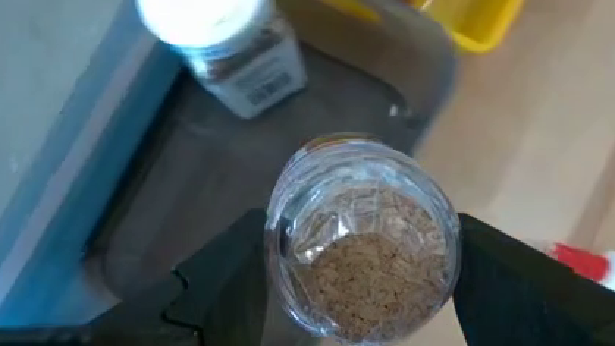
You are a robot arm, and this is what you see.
- Pixel <156, 252> farther than pixel <173, 279> by?
- About 0.198 m.
- depth of pixel <248, 13>
- About 0.160 m.
- What's the length of the vector from pixel <248, 13> to pixel <225, 93>?
- About 0.056 m.
- Let me know the depth of pixel <147, 126>.
- About 0.260 m.
- Tell me the distance between pixel <147, 126> and pixel <173, 279>.
- About 0.203 m.
